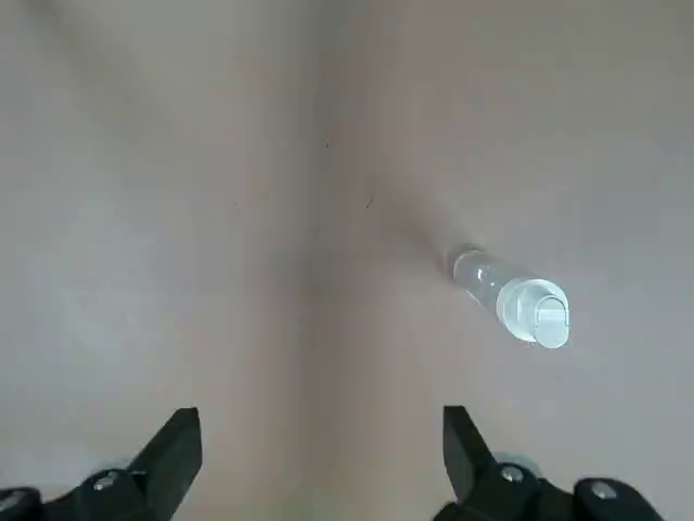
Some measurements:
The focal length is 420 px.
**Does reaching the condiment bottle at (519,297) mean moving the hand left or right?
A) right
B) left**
A)

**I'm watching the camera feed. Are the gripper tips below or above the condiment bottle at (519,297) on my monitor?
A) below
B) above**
A)

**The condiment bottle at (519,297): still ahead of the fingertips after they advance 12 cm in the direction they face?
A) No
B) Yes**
B)

